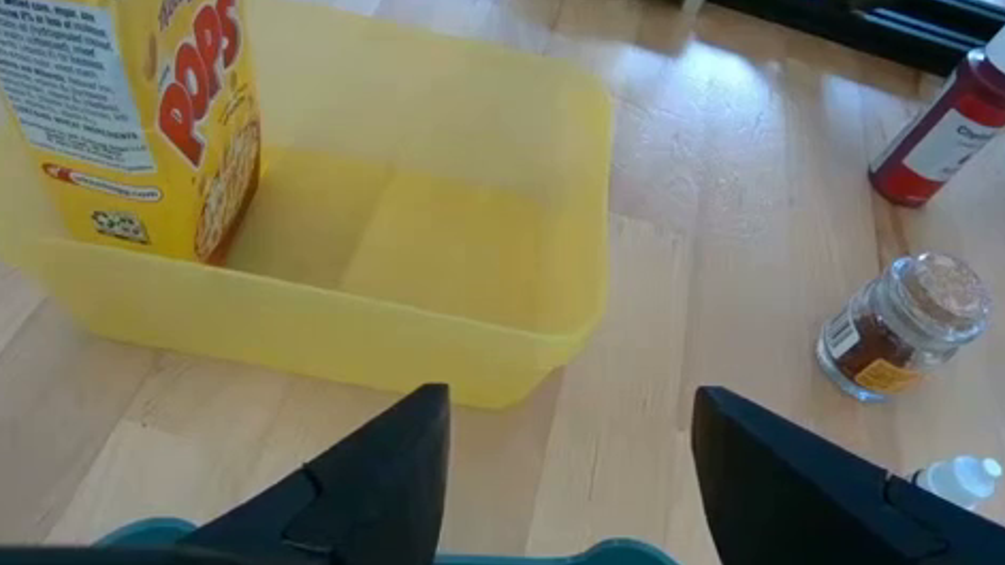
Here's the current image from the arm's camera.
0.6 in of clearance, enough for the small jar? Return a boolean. false
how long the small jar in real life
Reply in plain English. Along its longest axis, the small jar measures 2.6 in.
